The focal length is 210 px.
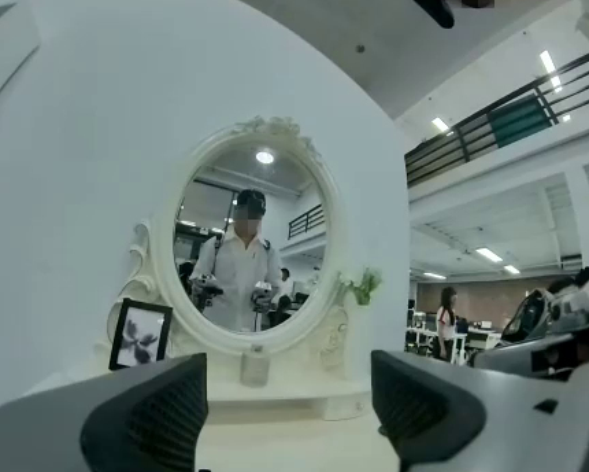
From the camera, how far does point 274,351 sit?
0.489 meters

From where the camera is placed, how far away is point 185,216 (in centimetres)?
51.5

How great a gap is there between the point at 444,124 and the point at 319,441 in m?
5.948

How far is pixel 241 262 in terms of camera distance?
0.563m

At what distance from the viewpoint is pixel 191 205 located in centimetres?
52.7

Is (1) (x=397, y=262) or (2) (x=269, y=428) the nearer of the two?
(2) (x=269, y=428)

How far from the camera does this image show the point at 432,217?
2807 millimetres

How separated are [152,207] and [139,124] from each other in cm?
28.5

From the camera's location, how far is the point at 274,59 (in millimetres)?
780

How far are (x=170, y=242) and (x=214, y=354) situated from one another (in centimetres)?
29.5

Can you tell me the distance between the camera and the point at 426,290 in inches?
197.98

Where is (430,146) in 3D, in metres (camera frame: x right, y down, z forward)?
(2.324, -1.572, 3.054)

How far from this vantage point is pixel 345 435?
0.342 metres

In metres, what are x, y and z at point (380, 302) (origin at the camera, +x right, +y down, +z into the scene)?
(0.322, 0.247, 0.718)

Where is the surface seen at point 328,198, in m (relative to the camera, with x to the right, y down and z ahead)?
(0.113, -0.128, 0.689)

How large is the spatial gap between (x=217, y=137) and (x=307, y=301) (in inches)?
21.55

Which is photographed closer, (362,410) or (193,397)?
(193,397)

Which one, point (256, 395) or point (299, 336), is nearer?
point (256, 395)

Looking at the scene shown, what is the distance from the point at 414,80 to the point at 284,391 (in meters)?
5.285

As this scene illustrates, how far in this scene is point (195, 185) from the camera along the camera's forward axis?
1.766ft

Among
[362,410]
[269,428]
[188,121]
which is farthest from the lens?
[188,121]

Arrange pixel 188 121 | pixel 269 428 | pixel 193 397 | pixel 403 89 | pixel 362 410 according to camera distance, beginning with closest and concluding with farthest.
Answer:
pixel 193 397 < pixel 269 428 < pixel 362 410 < pixel 188 121 < pixel 403 89

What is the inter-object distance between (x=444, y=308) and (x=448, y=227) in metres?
1.847
